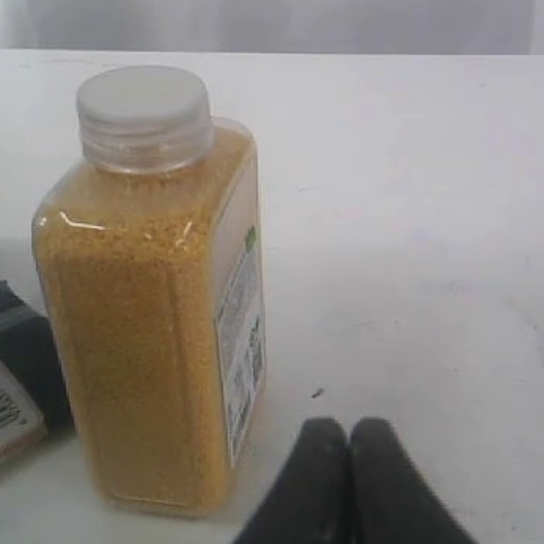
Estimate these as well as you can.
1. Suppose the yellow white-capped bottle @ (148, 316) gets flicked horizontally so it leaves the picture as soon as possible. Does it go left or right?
left
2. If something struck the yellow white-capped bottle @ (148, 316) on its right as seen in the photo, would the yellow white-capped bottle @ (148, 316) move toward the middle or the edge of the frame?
the edge
